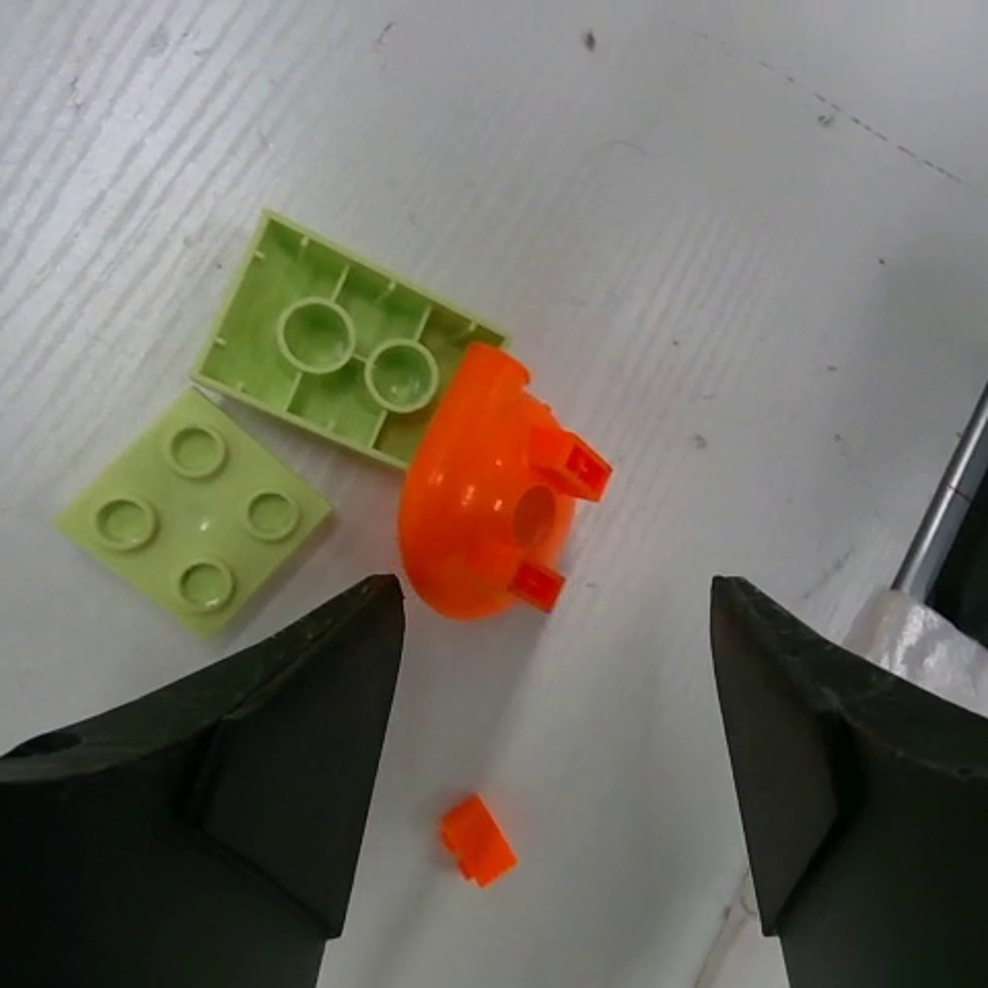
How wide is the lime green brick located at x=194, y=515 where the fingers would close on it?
about 30mm
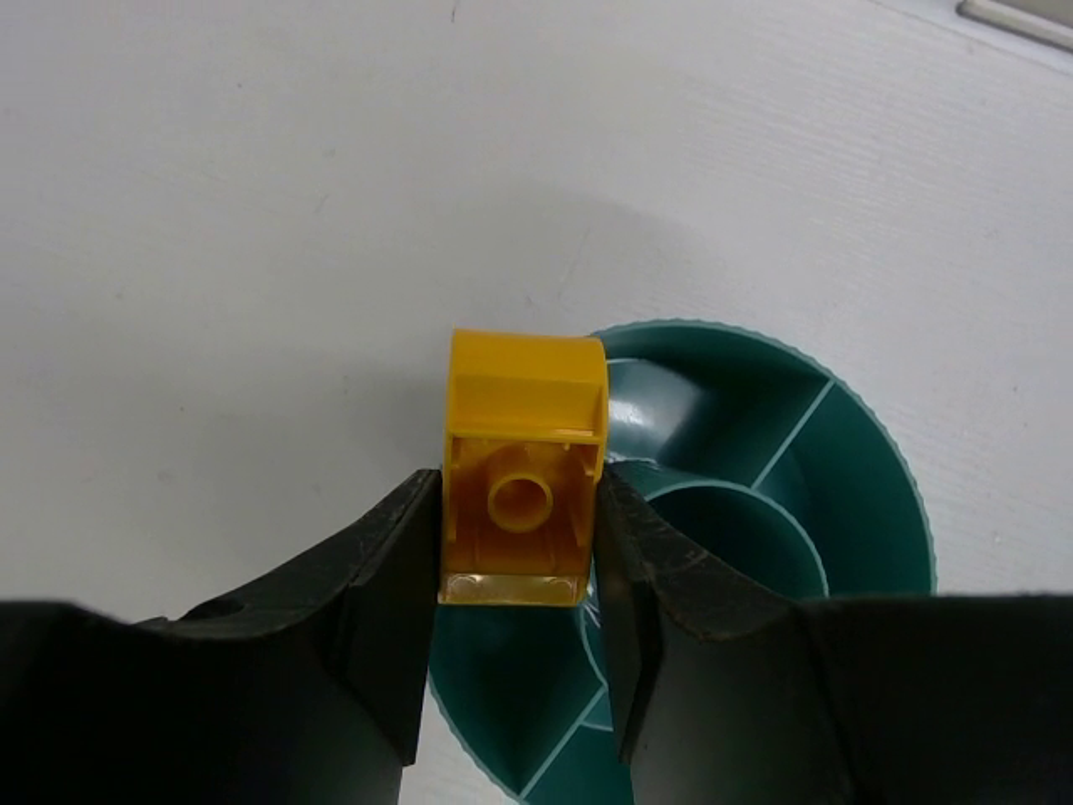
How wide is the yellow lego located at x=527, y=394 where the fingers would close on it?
about 31mm
